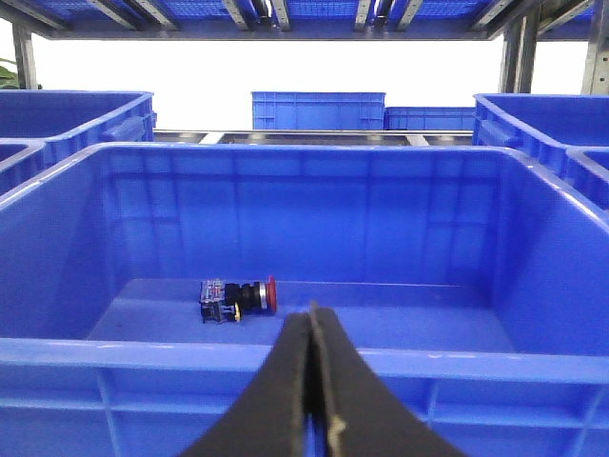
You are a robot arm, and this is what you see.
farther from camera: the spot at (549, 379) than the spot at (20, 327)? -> No.
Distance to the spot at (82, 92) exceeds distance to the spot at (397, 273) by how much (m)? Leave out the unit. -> 0.267
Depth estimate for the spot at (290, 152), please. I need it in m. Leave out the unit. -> 0.475
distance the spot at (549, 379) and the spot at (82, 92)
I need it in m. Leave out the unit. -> 0.814
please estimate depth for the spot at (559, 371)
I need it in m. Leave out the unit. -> 0.185
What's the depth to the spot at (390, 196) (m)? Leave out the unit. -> 0.490
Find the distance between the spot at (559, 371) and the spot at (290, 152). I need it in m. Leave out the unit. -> 0.336
